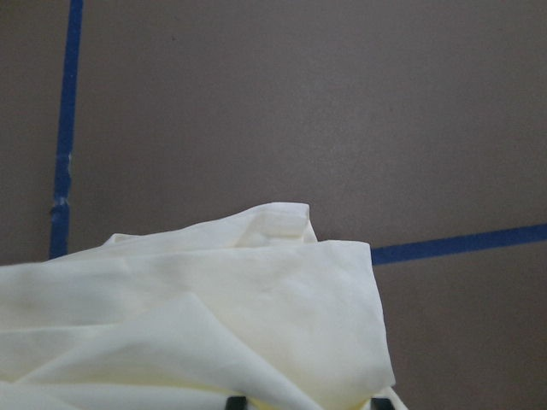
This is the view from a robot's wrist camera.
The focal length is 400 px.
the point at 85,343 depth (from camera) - 197 millimetres
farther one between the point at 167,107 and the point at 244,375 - the point at 167,107
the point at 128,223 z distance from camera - 235 millimetres
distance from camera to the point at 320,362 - 203 millimetres
